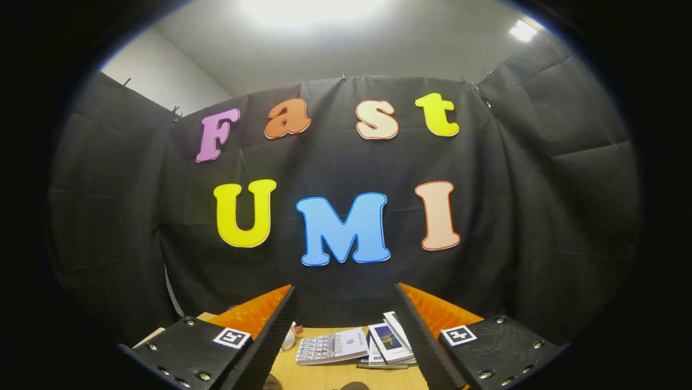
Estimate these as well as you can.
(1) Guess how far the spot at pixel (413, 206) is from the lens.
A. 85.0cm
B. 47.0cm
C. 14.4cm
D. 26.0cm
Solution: A.
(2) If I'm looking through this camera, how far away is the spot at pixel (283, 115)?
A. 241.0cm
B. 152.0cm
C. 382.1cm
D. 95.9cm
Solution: D.
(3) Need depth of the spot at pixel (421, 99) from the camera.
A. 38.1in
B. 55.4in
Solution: A.
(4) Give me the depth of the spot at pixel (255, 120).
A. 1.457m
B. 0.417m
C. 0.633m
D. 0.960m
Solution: D.
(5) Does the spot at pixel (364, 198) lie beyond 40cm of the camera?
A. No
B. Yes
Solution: B.
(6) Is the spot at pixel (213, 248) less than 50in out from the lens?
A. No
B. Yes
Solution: B.
